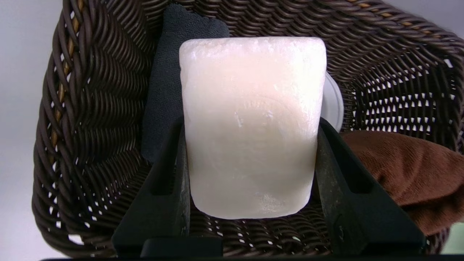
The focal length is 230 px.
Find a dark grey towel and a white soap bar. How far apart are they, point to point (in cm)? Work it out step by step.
Dark grey towel: pixel (186, 26), depth ≈ 18.7 cm
White soap bar: pixel (252, 78), depth ≈ 9.0 cm
Difference across the image ≈ 7.6 cm
Depth difference = 18.7 - 9.0 = 9.7 cm
Straight-line distance = √(difference across the image² + depth difference²) = √(7.6² + 9.7²) = 12.3 cm
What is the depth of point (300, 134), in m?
0.096
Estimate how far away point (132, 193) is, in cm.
17.3
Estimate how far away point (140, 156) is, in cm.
21.0
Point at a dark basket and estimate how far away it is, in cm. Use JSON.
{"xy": [395, 56], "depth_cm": 21.2}
